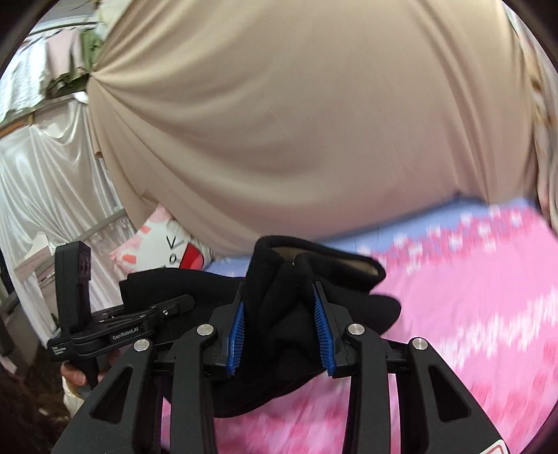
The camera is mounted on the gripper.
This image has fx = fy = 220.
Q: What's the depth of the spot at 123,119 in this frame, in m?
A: ~0.567 meters
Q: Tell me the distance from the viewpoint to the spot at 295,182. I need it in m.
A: ~0.505 meters
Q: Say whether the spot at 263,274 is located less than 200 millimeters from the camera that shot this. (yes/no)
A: yes
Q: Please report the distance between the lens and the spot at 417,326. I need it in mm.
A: ~272 millimeters
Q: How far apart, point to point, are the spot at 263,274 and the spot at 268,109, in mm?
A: ~421 millimeters
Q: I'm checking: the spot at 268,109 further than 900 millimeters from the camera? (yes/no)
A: no
